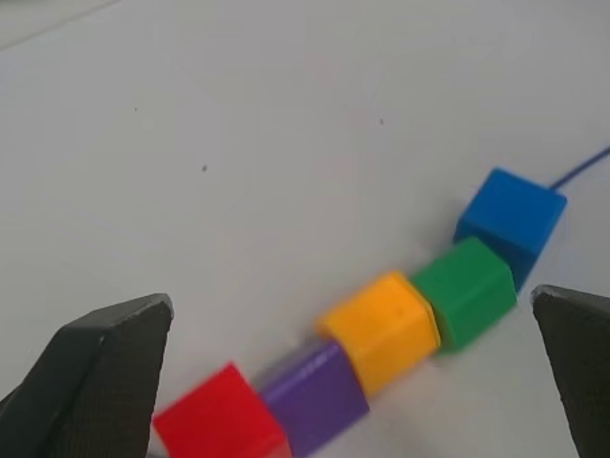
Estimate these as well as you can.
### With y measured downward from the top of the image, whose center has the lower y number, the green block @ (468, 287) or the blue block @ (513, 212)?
The blue block

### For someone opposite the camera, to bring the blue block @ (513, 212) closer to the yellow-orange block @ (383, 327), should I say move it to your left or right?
Right

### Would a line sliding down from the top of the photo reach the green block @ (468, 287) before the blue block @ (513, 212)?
No

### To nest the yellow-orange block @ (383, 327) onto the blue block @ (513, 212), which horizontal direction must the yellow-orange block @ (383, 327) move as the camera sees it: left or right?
Right

